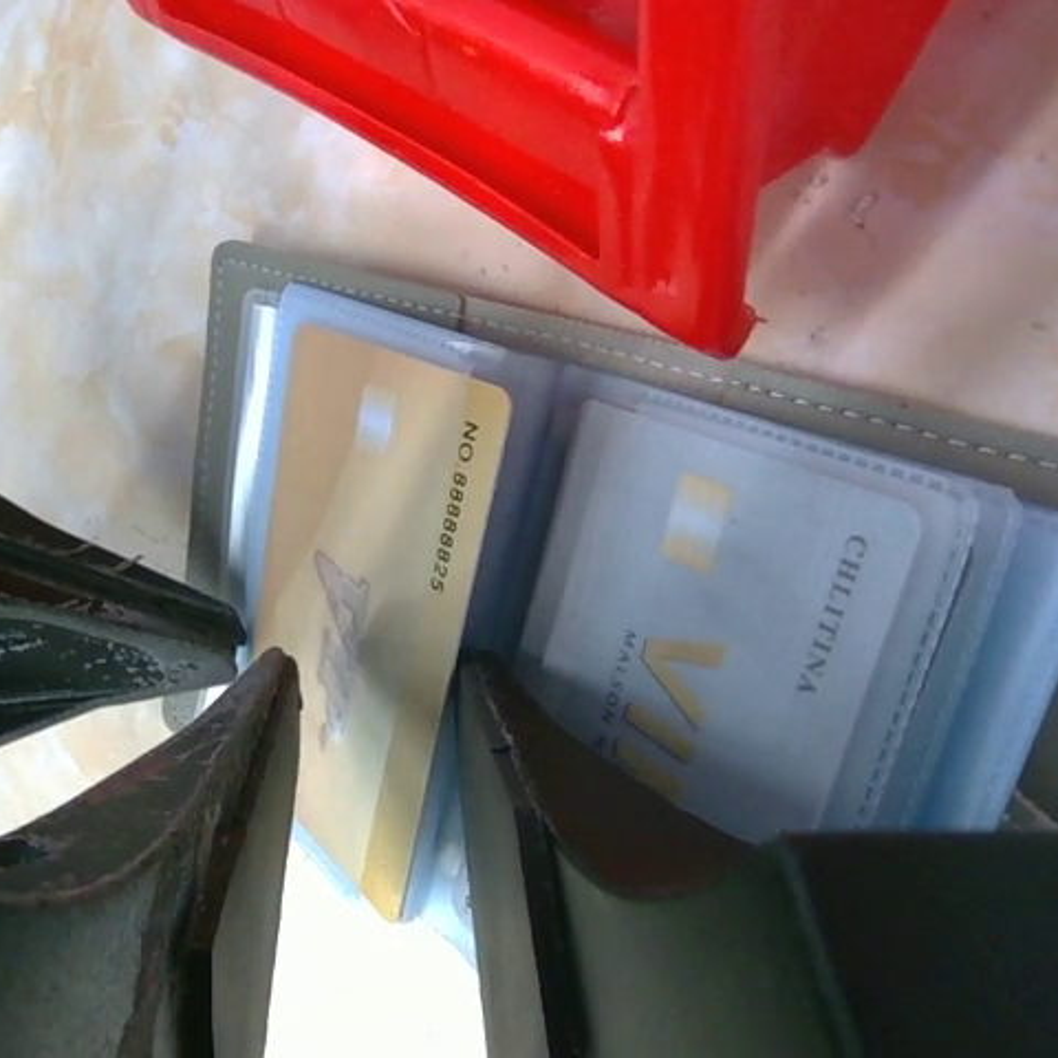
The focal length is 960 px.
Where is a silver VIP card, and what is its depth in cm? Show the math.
Pixel: (726, 560)
Edges: (541, 575), (872, 685)
Apparent size = √((872 − 541)² + (685 − 575)²) = 349 px
Real size ≈ 4.4 cm
Distance = focal length × real size / apparent size = 960 × 4.4 / 349 = 12.1 cm
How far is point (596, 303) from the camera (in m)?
0.140
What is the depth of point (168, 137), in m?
0.202
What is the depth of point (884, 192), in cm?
11.5
